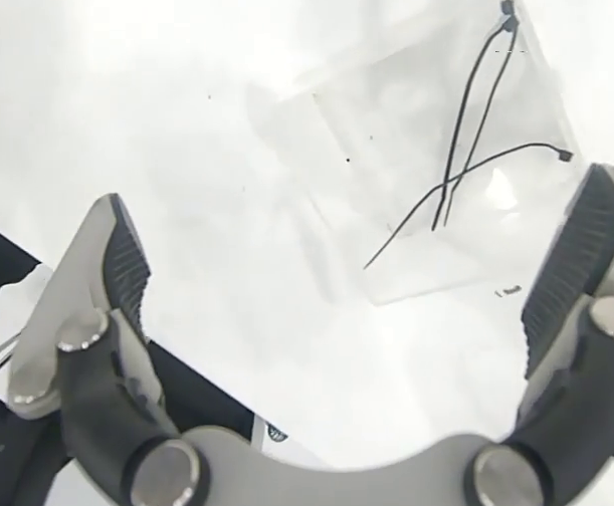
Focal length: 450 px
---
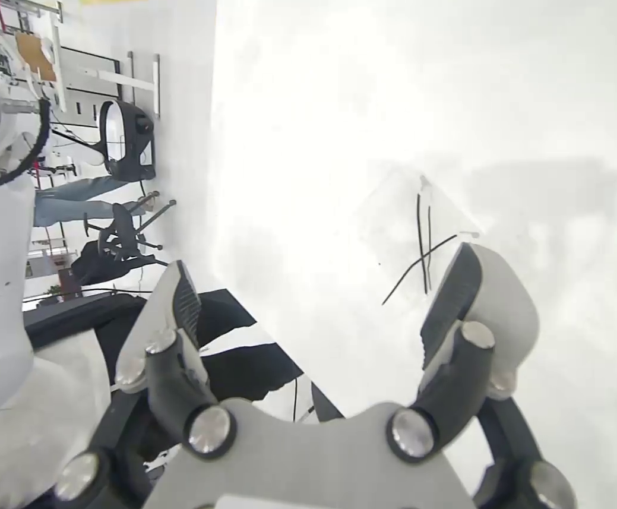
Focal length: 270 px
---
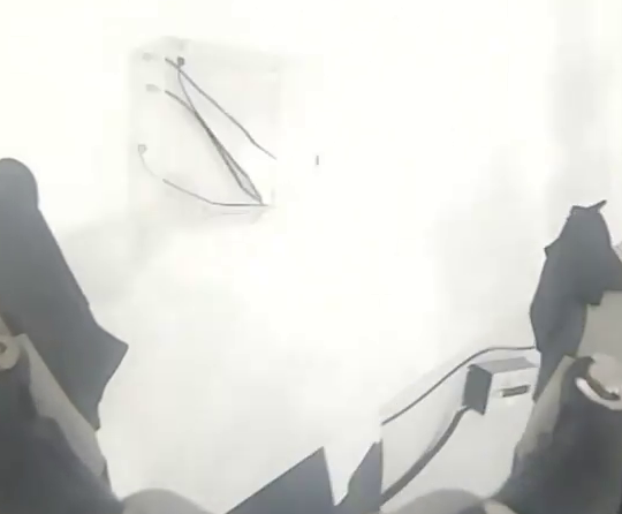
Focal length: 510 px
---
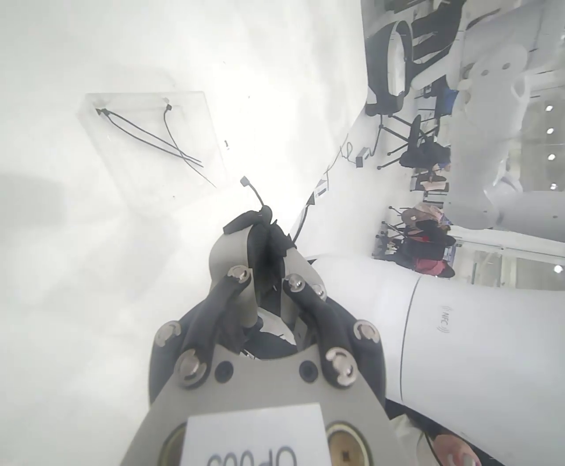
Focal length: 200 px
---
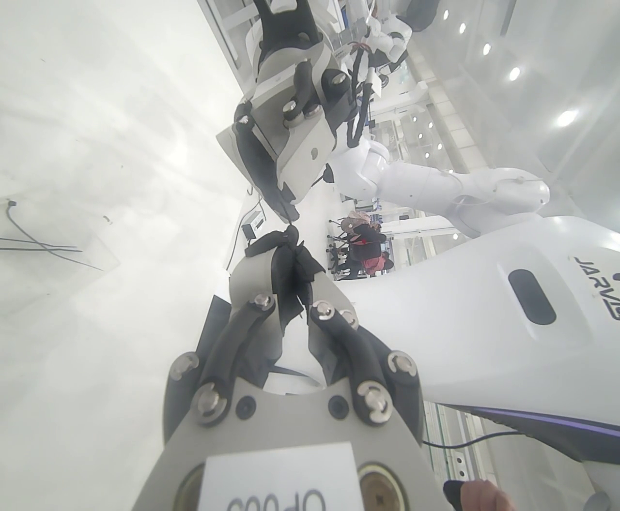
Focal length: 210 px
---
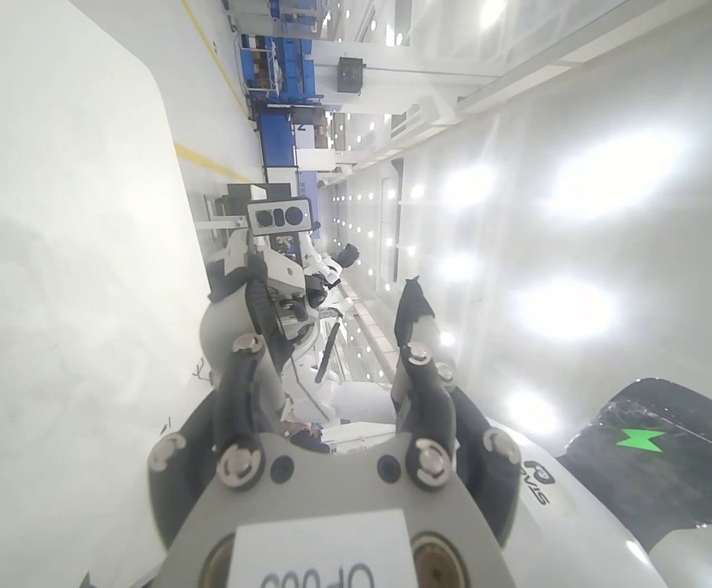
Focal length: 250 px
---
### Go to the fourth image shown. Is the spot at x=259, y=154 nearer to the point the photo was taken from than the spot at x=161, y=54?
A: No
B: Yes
A: No

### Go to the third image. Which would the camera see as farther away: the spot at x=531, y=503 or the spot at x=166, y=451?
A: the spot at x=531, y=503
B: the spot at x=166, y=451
B: the spot at x=166, y=451

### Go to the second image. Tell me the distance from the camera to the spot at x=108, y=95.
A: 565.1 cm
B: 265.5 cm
B: 265.5 cm

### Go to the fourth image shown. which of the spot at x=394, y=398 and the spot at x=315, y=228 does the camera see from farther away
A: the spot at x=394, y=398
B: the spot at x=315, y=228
B: the spot at x=315, y=228

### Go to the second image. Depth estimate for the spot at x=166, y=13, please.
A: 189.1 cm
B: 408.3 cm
A: 189.1 cm

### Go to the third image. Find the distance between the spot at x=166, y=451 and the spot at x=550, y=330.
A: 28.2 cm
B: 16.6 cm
A: 28.2 cm

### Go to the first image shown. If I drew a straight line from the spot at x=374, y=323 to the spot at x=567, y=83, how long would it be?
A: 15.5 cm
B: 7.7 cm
A: 15.5 cm

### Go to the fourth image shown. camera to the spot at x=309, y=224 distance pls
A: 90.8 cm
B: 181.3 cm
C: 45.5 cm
B: 181.3 cm

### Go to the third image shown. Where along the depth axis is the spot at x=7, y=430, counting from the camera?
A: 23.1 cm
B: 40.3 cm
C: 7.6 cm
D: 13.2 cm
C: 7.6 cm

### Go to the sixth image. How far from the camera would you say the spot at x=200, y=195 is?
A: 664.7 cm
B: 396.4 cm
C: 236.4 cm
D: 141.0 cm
C: 236.4 cm

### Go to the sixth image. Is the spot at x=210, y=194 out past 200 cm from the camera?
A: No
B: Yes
B: Yes

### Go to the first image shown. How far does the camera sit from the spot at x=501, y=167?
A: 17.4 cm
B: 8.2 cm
A: 17.4 cm

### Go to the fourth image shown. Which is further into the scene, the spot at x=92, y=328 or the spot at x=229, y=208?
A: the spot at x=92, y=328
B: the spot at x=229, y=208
B: the spot at x=229, y=208

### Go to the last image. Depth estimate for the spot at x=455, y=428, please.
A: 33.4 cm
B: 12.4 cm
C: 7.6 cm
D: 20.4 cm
C: 7.6 cm

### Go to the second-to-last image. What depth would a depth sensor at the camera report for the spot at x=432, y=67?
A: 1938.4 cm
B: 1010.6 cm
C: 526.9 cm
C: 526.9 cm

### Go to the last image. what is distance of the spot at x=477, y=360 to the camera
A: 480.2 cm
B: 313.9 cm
A: 480.2 cm

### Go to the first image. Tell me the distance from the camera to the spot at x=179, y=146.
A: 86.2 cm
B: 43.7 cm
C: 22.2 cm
C: 22.2 cm

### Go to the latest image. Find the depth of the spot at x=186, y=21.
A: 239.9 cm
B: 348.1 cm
A: 239.9 cm

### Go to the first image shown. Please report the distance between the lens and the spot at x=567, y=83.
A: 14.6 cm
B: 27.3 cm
A: 14.6 cm

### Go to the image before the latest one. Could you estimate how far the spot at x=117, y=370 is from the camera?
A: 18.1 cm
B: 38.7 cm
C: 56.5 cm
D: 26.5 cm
D: 26.5 cm

